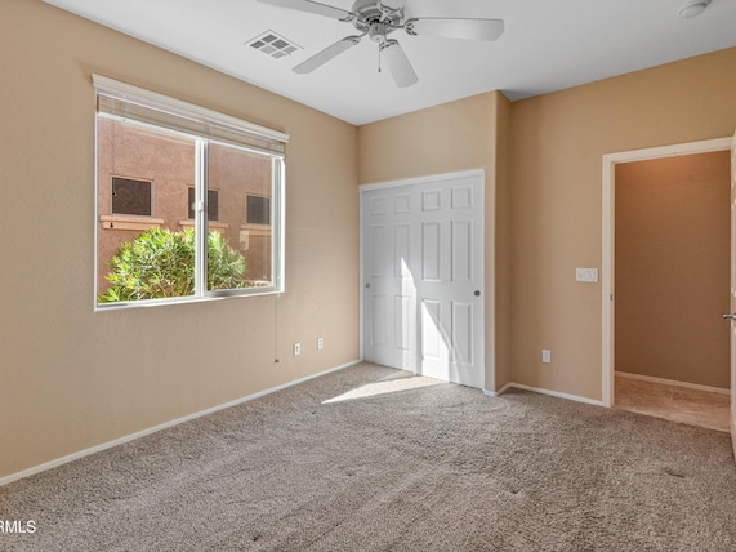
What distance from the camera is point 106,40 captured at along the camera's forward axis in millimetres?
2617

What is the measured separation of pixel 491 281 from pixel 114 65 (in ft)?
11.1

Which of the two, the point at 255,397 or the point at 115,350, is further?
the point at 255,397

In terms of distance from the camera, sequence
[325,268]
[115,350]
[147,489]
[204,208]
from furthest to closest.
[325,268] > [204,208] > [115,350] > [147,489]

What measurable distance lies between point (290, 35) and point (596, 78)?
2.53 m

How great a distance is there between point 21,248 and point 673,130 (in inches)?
179

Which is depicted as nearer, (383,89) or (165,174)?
(165,174)

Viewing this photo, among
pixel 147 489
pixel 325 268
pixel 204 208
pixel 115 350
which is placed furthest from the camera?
pixel 325 268

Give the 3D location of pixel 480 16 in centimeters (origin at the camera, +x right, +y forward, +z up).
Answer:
(69, 252, 162)

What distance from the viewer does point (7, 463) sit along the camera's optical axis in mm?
2235

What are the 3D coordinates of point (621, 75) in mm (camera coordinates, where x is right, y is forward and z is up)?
(2081, 3368, 1646)

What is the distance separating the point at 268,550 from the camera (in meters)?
1.76

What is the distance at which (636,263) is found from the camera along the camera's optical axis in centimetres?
425

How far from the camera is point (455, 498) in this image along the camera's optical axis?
215 cm

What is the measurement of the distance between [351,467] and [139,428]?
1.58 metres

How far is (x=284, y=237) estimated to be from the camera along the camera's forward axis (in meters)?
3.87

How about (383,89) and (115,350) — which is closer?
(115,350)

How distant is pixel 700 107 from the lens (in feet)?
10.1

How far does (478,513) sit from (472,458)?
57 cm

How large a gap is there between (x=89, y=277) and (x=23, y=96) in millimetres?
1111

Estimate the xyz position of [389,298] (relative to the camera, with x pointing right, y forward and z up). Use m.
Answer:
(0.24, 4.58, -0.26)

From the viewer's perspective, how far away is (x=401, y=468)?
2.45 metres

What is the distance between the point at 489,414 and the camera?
330 centimetres
